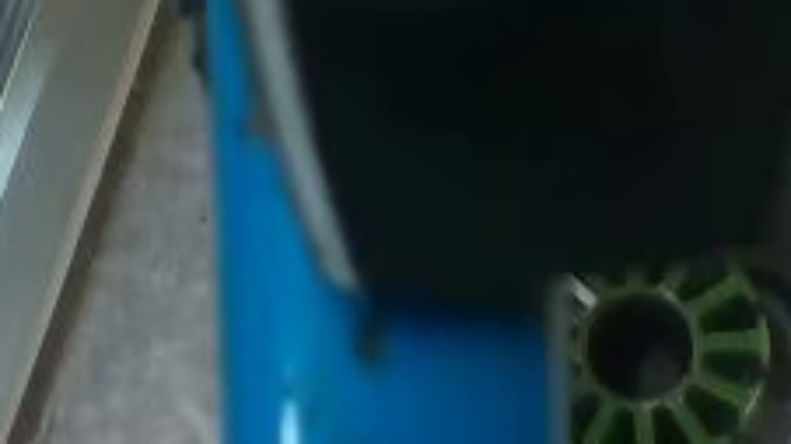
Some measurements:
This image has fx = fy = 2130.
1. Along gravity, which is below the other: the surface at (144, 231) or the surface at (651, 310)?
surface at (144, 231)
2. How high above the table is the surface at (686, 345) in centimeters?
3.3
